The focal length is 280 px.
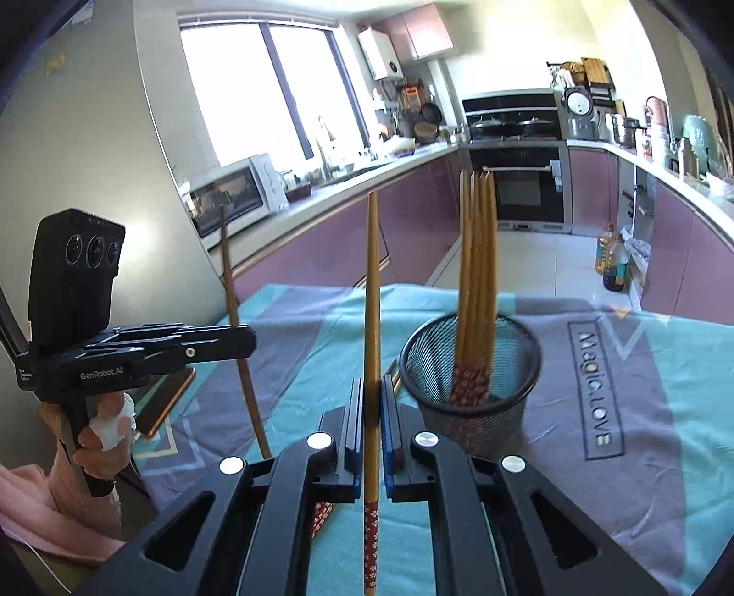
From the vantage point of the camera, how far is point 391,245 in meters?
1.311

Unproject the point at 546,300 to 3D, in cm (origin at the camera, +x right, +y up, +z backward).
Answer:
(21.9, 2.1, -30.1)

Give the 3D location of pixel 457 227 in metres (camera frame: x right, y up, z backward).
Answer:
(0.703, 0.730, -2.104)

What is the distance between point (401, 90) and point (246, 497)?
303.3 centimetres

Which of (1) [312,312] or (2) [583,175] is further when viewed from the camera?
(2) [583,175]

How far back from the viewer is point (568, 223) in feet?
5.897

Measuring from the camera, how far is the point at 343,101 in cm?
185.8

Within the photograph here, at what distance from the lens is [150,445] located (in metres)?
0.289

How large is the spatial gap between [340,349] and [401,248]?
3.702ft

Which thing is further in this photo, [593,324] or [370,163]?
[370,163]

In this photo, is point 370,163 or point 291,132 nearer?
point 291,132

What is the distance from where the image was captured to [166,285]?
18.68 inches

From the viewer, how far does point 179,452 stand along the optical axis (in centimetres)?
27.3

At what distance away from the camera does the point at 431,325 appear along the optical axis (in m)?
0.199

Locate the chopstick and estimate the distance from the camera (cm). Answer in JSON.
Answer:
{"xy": [372, 294], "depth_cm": 14.6}

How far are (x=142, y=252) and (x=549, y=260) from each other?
2131 millimetres

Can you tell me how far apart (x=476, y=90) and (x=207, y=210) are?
263.3cm

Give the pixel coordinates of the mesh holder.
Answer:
(436,374)

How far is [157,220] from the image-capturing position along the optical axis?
0.432 metres
